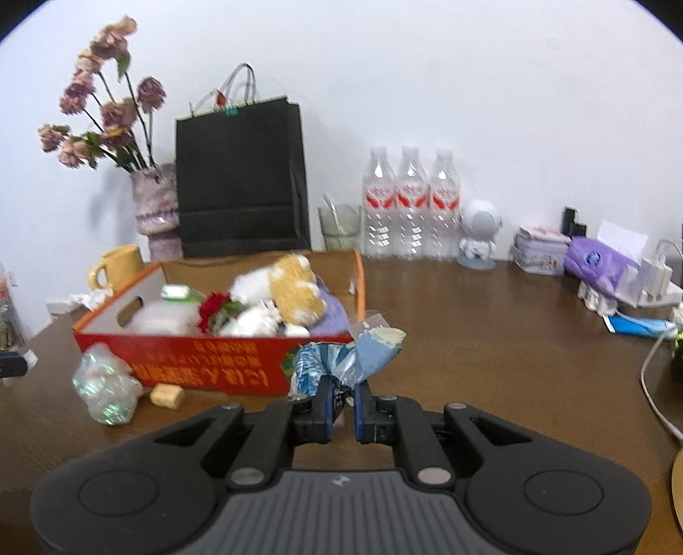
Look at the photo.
the white figurine seen at [477, 232] minus the surface at [333, 272] depth: 94 millimeters.
the iridescent plastic bag seen at [106, 389] distance from viewpoint: 229 millimeters.
closer: the surface at [561, 161] or the small wooden block seen at [167, 394]: The small wooden block seen at [167, 394].
farther-by the surface at [529, 93] vs the crumpled blue wrapper seen at [341, 358]: 322 millimeters.
